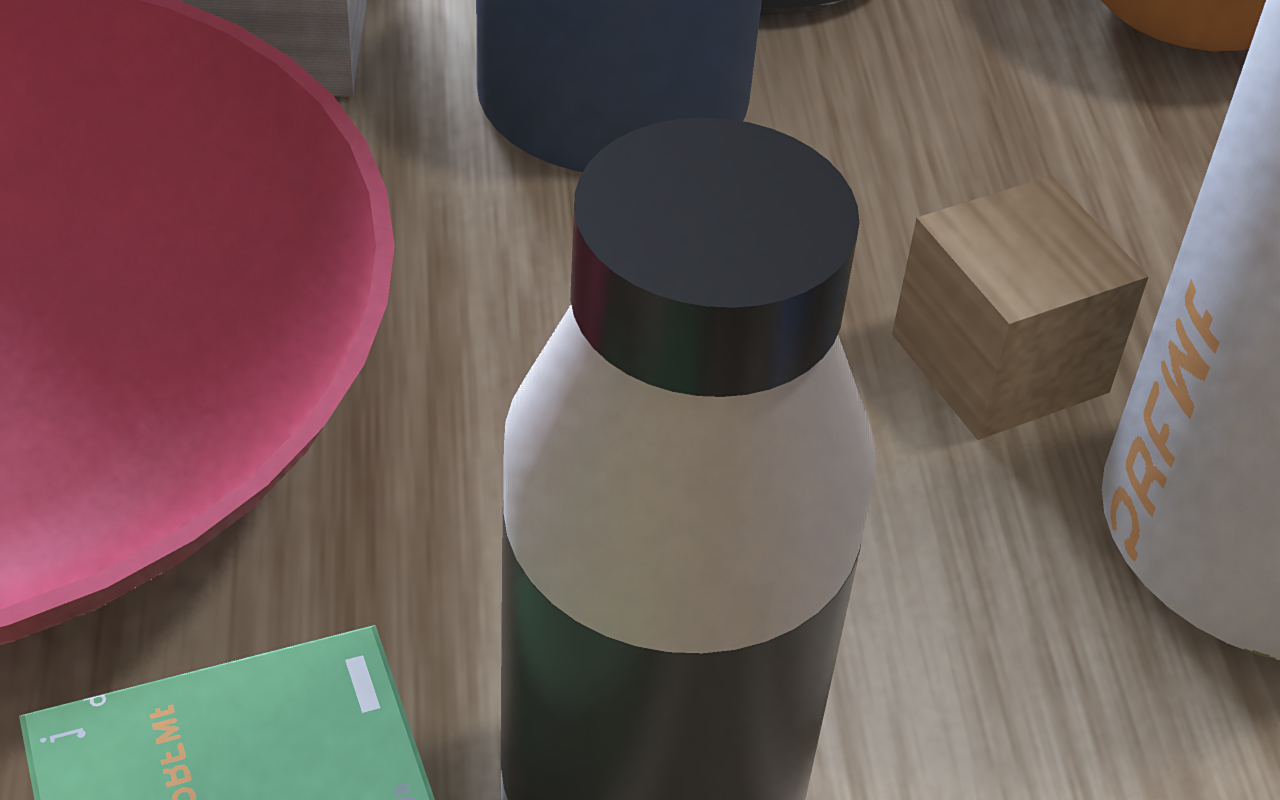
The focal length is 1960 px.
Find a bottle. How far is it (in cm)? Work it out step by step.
Position in the image: (685, 478)
Endpoints: (504, 457), (876, 460)
Span in the image = √((876 - 504)² + (460 - 457)²) = 372 px
Physical span ≈ 4.3 cm
Depth = focal length × physical span / span in the image = 1960 × 4.3 / 372 = 22.7 cm
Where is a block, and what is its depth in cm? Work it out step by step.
Position in the image: (1016, 305)
Endpoints: (901, 345), (1133, 261)
Span in the image = √((1133 - 901)² + (345 - 261)²) = 247 px
Physical span ≈ 4.5 cm
Depth = focal length × physical span / span in the image = 1960 × 4.5 / 247 = 35.7 cm
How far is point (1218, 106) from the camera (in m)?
0.42
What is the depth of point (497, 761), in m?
0.30
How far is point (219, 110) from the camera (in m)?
0.36
